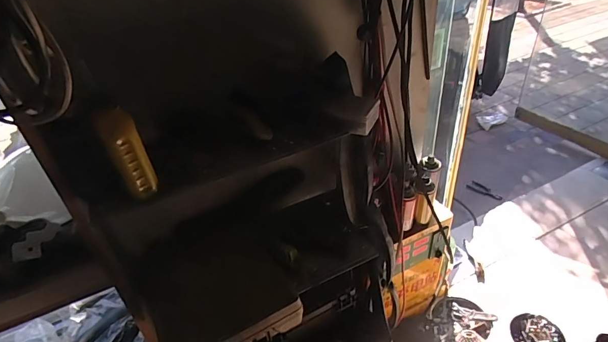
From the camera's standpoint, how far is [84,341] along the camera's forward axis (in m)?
0.961

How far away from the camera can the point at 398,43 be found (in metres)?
0.823

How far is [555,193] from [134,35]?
2150mm

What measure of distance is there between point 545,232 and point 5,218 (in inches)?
82.76

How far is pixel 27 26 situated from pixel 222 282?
58.5 cm

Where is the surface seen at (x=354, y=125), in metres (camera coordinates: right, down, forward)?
(0.094, -0.084, 0.711)

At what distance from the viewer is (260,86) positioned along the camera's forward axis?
0.750 meters

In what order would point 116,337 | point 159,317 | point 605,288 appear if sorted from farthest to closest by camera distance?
point 605,288 → point 116,337 → point 159,317

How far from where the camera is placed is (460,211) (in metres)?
2.041

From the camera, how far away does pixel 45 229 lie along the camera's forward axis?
0.642 m

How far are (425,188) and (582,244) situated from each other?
1244mm

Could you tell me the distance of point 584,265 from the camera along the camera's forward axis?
5.587ft

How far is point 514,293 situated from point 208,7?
1.610 meters

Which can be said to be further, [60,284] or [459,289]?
[459,289]

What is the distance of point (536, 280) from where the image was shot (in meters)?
1.670

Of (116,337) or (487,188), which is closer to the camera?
(116,337)

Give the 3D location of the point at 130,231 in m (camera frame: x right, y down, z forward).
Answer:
(-0.359, 0.125, 0.800)

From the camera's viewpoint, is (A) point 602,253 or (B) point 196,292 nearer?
(B) point 196,292

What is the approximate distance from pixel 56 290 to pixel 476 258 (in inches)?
65.36

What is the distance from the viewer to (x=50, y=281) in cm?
68.8

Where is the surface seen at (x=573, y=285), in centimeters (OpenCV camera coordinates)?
(115.4, 49.2, 163.3)

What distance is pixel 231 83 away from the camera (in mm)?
746

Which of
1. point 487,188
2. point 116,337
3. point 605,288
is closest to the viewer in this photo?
point 116,337
